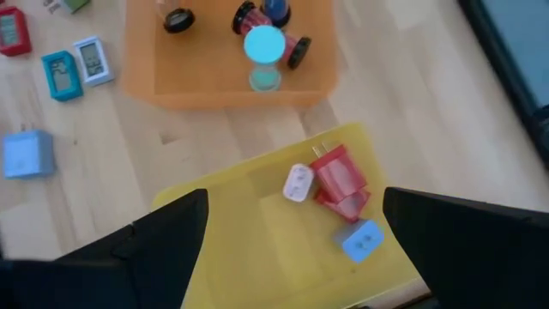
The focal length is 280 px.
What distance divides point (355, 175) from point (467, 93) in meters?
0.228

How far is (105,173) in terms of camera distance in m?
0.370

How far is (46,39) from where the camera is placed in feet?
1.304

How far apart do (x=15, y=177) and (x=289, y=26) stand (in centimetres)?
41.2

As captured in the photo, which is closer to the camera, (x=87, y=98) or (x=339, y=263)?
(x=339, y=263)

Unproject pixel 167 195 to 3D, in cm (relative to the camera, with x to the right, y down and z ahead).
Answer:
(-13.8, 5.5, 36.8)

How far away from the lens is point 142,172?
37.1cm

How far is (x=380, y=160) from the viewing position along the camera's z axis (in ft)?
1.244

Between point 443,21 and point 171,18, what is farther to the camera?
point 443,21

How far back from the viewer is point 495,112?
0.390m

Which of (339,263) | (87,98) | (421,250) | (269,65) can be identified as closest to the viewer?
(421,250)

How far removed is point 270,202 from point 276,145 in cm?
7.7

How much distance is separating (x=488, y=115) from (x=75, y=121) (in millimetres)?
575

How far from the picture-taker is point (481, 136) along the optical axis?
385 mm

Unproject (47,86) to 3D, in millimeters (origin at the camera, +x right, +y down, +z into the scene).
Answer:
(-315, -95, 387)

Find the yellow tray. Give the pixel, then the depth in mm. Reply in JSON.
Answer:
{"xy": [249, 232], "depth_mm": 361}

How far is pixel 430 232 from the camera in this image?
0.081 meters

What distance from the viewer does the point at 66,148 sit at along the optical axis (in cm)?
37.5

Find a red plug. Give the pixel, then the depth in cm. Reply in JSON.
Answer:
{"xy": [338, 179], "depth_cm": 31.8}
